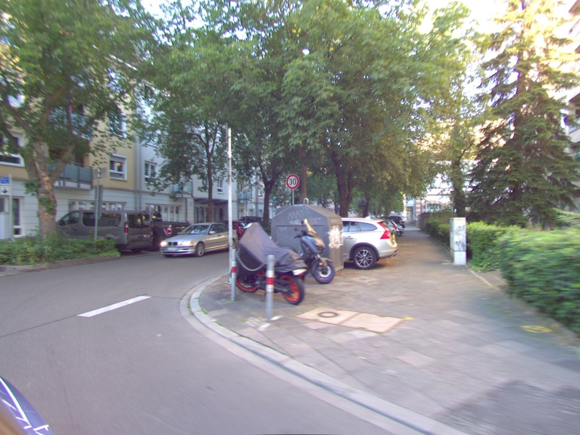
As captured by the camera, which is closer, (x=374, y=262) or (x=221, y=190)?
(x=374, y=262)

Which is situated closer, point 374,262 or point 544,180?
point 374,262

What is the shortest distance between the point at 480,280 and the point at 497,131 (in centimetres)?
1481

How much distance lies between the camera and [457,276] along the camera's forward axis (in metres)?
8.79

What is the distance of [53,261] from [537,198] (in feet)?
69.7

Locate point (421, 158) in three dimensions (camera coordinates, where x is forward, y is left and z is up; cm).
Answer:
(1828, -669, 293)

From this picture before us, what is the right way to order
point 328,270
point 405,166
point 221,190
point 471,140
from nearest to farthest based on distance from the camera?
point 328,270 → point 405,166 → point 471,140 → point 221,190

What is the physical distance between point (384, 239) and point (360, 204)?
94.0 feet

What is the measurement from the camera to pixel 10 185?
49.7 ft

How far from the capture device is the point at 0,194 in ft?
56.9

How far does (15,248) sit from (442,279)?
13003 mm

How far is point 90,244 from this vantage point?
14.6 m

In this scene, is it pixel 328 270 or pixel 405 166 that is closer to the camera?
pixel 328 270

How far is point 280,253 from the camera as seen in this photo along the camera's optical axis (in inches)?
217

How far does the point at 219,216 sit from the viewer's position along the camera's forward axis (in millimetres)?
39440

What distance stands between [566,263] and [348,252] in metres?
6.75

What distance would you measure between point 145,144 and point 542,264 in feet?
87.7

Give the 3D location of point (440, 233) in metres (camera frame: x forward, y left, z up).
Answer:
(21.40, -9.02, -0.91)

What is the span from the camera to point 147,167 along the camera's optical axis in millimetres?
27446

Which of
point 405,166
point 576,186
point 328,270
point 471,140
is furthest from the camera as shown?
point 471,140

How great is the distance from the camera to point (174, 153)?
73.6 feet

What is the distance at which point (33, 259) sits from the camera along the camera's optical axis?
39.4ft

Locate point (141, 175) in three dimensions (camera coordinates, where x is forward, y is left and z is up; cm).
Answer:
(2634, 1065, 292)
